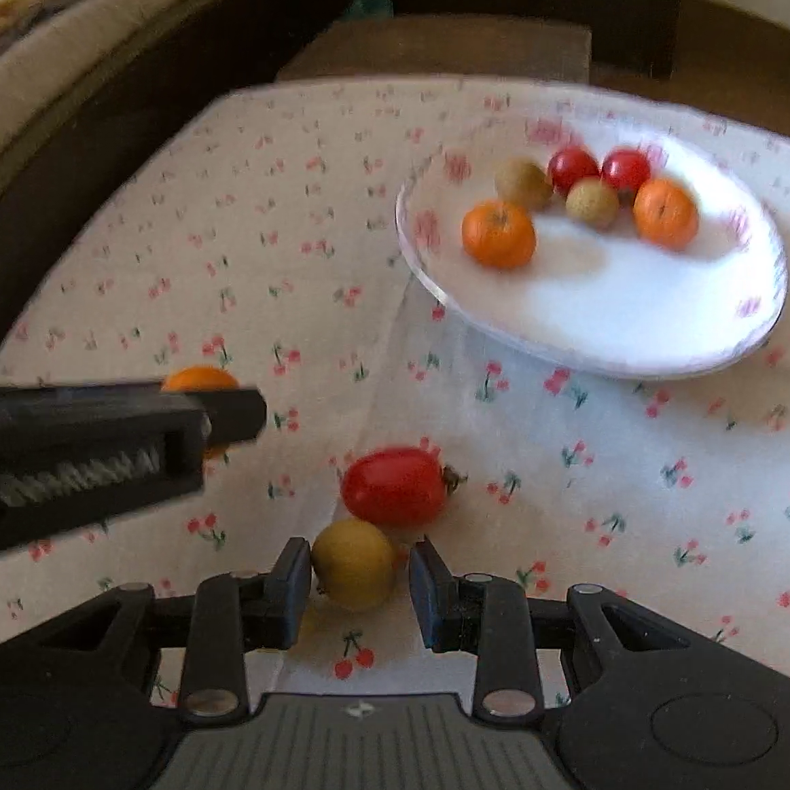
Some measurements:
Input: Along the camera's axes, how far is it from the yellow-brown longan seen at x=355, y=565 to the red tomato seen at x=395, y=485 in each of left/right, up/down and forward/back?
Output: 13 millimeters right, 20 millimeters up, 29 millimeters forward.
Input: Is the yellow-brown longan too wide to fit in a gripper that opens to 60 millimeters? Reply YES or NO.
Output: NO.
